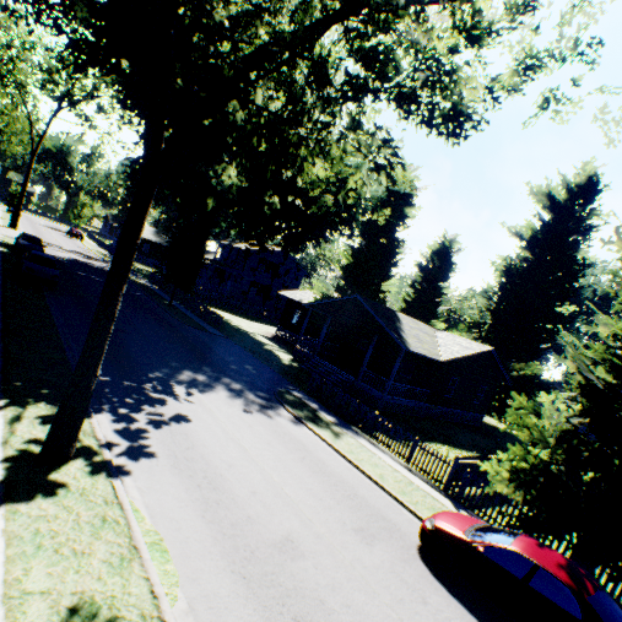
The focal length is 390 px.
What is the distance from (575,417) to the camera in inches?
467

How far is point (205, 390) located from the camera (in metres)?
16.4

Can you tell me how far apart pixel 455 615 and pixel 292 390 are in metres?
14.1

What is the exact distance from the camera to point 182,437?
1151cm

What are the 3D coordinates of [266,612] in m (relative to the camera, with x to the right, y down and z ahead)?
(-0.77, 5.21, 6.47)

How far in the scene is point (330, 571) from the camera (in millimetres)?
8164

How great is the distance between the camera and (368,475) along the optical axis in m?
14.0

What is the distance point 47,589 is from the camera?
17.3ft

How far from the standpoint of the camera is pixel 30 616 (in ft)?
15.8

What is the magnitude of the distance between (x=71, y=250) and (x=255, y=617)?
170ft

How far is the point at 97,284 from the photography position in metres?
31.8

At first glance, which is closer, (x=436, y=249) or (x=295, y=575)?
(x=295, y=575)

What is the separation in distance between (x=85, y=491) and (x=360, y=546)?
646cm

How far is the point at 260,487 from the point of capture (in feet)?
34.2

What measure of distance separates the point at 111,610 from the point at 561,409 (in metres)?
12.1

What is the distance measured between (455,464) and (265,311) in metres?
40.4

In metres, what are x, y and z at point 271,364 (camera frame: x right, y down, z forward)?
(-2.73, 3.74, 26.58)

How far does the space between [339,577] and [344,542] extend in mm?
1329

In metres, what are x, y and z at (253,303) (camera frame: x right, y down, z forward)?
(-8.45, -0.93, 56.68)

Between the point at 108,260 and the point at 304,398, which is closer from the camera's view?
the point at 304,398

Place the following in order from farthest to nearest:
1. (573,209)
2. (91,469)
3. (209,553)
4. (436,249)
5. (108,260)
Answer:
(108,260), (436,249), (573,209), (91,469), (209,553)

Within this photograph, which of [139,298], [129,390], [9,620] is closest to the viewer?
[9,620]
